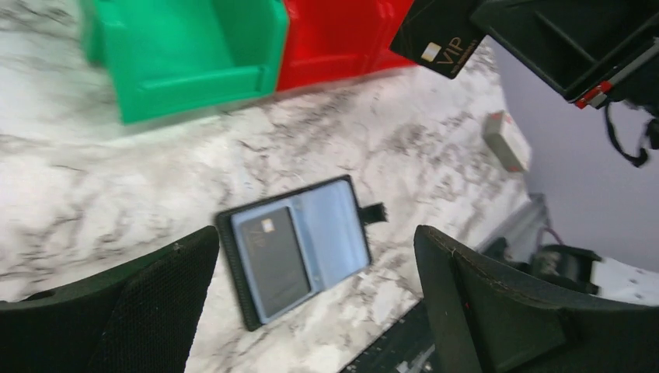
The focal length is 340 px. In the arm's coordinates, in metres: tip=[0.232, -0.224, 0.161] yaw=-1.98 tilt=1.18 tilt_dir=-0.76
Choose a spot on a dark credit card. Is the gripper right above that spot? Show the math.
Dark credit card: at (437, 38)
Going straight down, the gripper lands at: (196, 239)
Error right in the image: about 0.089 m
Error up in the image: about 0.128 m
Image right, in the arm's axes = (cos(yaw), sin(yaw)) = (cos(-1.98), sin(-1.98)) = (-0.398, -0.917)
Image up, in the arm's axes = (-sin(yaw), cos(yaw)) = (0.917, -0.398)
Move = error right * image right + error up * image up = 0.089 * (-0.398, -0.917) + 0.128 * (0.917, -0.398) = (0.082, -0.133) m
Target = tip + move = (0.232, -0.224) + (0.082, -0.133) = (0.314, -0.357) m
Length of the move = sqrt(0.082^2 + (-0.133)^2) = 0.156 m
Lined up (within 0.02 m)? 0.156 >= 0.02, so no
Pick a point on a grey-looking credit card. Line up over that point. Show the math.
Grey-looking credit card: at (268, 235)
Going straight down, the gripper lands at: (196, 239)
Error right in the image: about 0.058 m
Error up in the image: about 0.005 m
Image right, in the arm's axes = (cos(yaw), sin(yaw)) = (cos(-1.98), sin(-1.98)) = (-0.398, -0.917)
Image up, in the arm's axes = (-sin(yaw), cos(yaw)) = (0.917, -0.398)
Move = error right * image right + error up * image up = 0.058 * (-0.398, -0.917) + 0.005 * (0.917, -0.398) = (-0.018, -0.055) m
Target = tip + move = (0.232, -0.224) + (-0.018, -0.055) = (0.214, -0.279) m
Length of the move = sqrt((-0.018)^2 + (-0.055)^2) = 0.058 m
Lined up before moving (within 0.02 m)? 0.058 >= 0.02, so no
